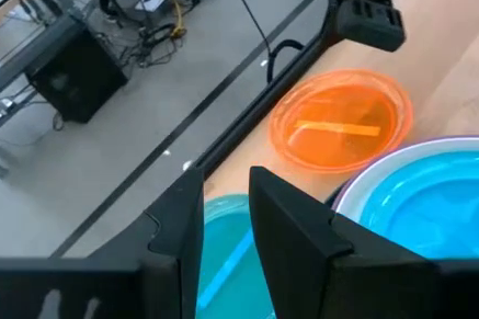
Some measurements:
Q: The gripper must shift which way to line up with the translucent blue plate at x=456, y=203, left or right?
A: right
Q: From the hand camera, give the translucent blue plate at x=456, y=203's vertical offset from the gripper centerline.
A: down: 3.7 in
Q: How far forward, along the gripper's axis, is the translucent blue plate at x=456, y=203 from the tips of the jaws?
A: about 5.5 in
